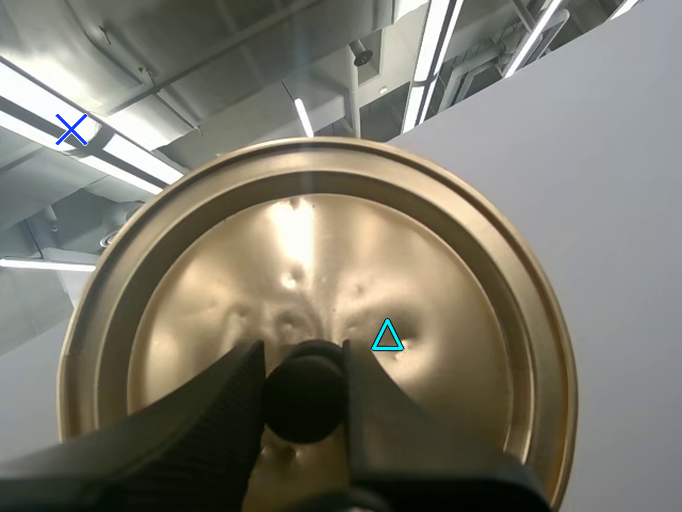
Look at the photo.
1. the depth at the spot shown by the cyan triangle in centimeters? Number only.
14.4
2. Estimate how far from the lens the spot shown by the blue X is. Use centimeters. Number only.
161.9
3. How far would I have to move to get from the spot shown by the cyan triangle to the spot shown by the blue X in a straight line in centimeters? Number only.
190.5
